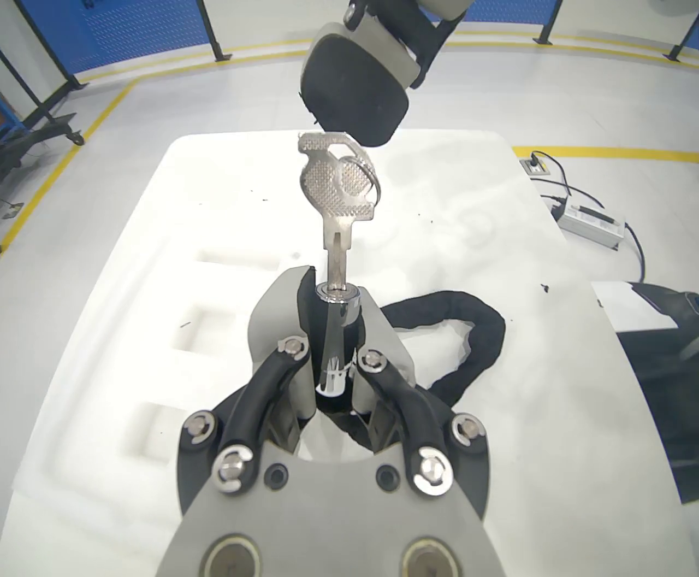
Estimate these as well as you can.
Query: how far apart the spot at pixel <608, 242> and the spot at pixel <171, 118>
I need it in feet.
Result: 8.6 feet
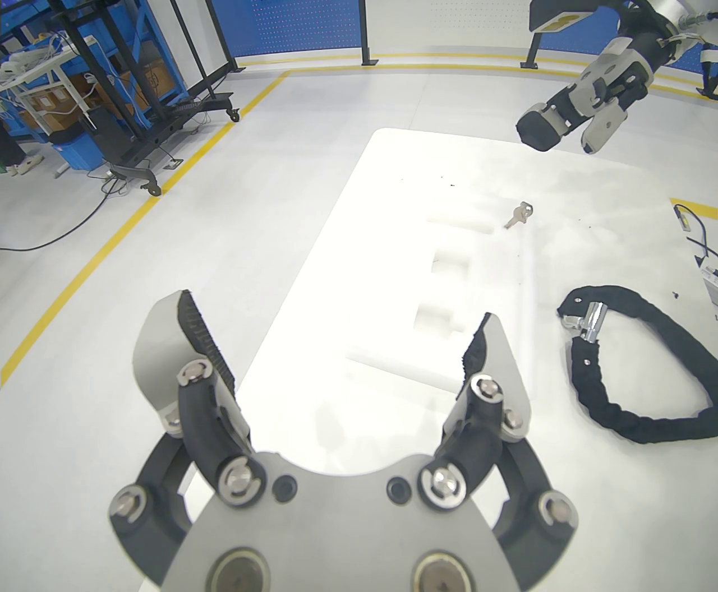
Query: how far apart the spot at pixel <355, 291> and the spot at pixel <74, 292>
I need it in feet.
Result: 5.4 feet
